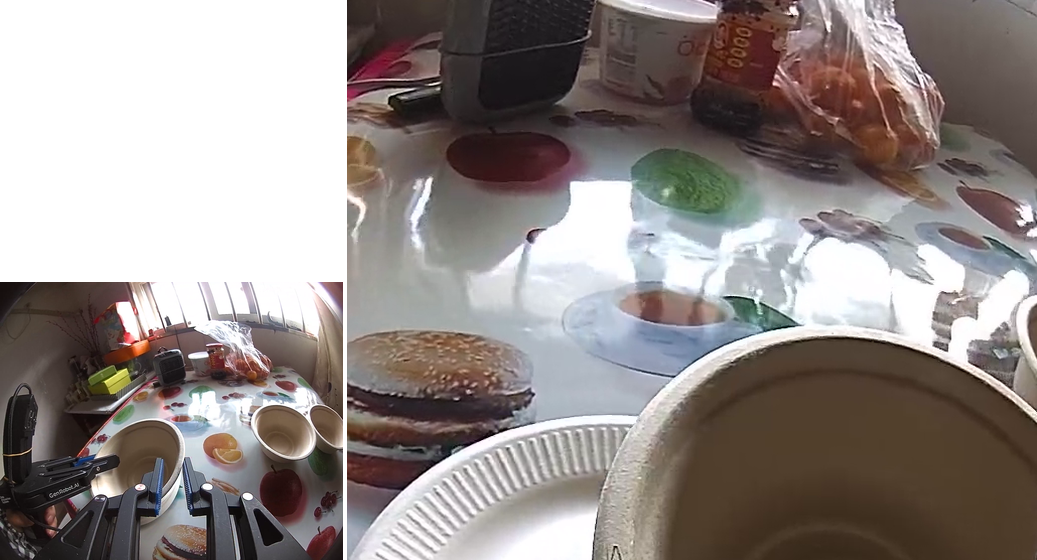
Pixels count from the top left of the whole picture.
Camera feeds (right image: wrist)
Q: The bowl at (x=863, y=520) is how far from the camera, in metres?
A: Approximately 0.158 metres.
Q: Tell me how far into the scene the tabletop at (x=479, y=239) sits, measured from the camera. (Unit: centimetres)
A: It's roughly 31.8 centimetres from the lens.
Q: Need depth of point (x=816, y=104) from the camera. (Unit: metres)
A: Roughly 0.531 metres from the viewpoint.
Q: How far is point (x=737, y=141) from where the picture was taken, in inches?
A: Roughly 19.7 inches.
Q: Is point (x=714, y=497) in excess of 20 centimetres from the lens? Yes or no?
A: no
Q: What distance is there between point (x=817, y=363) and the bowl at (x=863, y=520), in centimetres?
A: Just about 4.8 centimetres.
